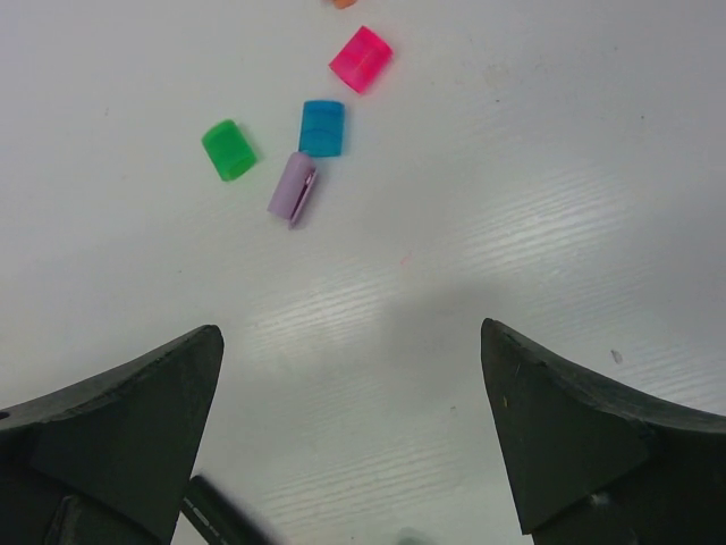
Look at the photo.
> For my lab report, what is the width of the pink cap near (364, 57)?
About 3.1 centimetres, judging by the image.
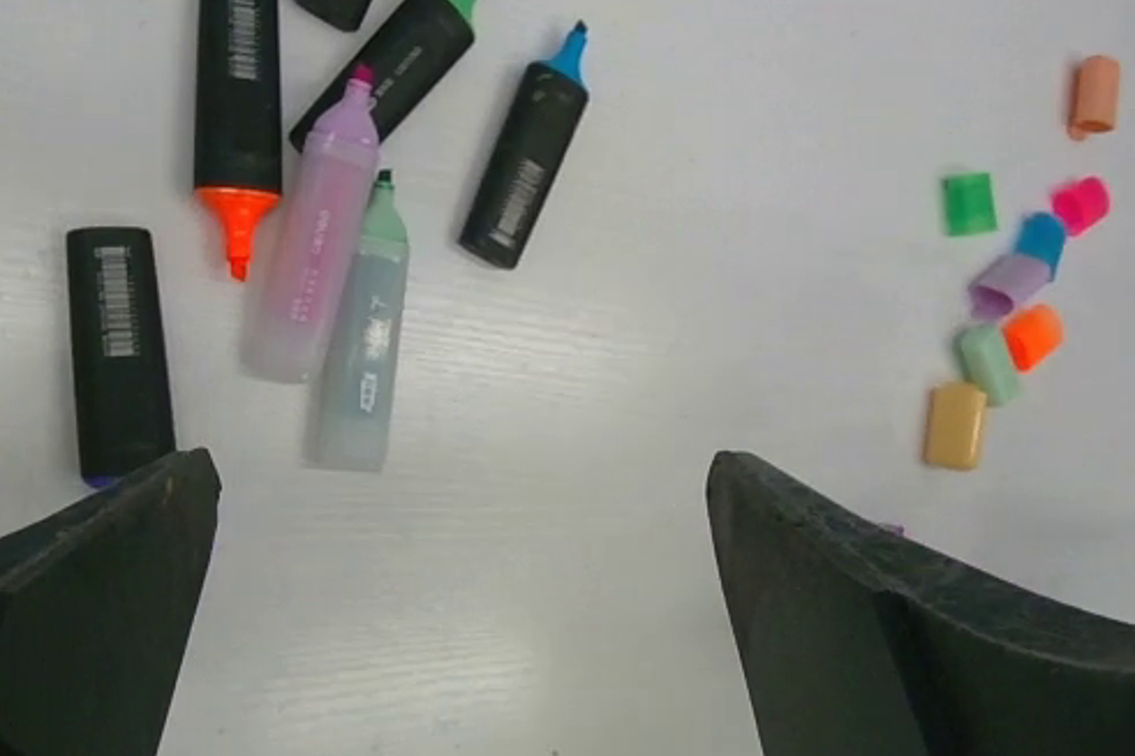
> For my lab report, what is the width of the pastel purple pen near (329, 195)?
About 2.4 centimetres, judging by the image.
